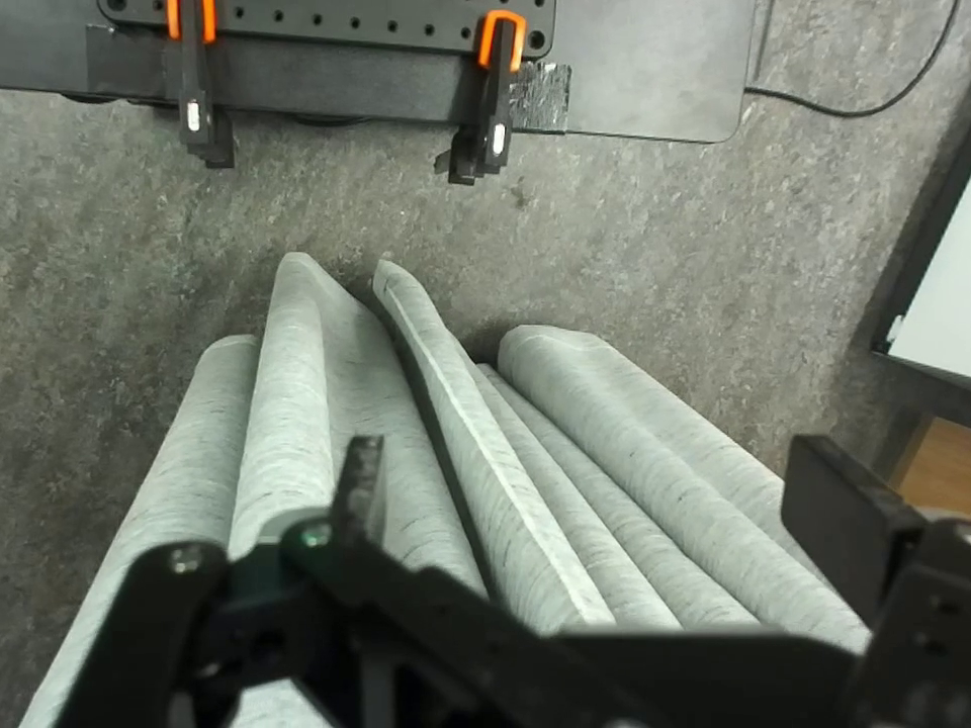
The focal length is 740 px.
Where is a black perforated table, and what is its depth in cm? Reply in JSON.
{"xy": [346, 75], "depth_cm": 51.2}
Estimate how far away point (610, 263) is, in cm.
138.9
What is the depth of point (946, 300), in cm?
136.4
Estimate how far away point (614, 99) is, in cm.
53.8
